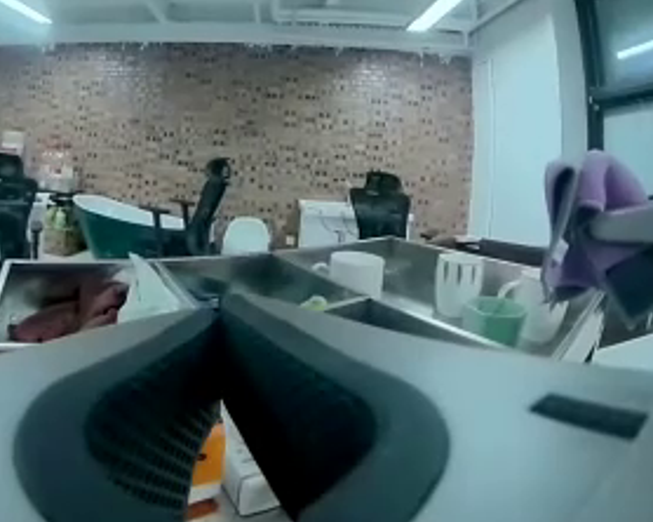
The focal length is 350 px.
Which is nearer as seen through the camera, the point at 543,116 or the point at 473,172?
the point at 543,116

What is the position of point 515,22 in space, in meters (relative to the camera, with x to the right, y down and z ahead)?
(1.871, -1.944, 2.731)

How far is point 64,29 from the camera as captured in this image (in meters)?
2.59

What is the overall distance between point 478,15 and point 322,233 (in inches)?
106.48

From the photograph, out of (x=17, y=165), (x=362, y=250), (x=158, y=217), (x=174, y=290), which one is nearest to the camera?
(x=174, y=290)

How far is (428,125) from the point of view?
3705mm

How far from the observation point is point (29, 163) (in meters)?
3.03

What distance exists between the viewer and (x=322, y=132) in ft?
11.60

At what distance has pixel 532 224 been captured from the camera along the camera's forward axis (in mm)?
3020

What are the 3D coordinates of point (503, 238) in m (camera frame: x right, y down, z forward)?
(1.664, -0.134, 3.445)

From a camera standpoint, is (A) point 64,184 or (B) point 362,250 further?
(A) point 64,184

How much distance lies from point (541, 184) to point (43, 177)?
471.2 cm

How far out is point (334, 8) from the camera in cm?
288.6

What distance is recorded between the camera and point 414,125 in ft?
12.07

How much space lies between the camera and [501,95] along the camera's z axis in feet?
10.44

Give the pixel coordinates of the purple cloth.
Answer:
[609, 177]

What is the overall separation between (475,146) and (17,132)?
5.25m

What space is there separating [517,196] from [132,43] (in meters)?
4.17
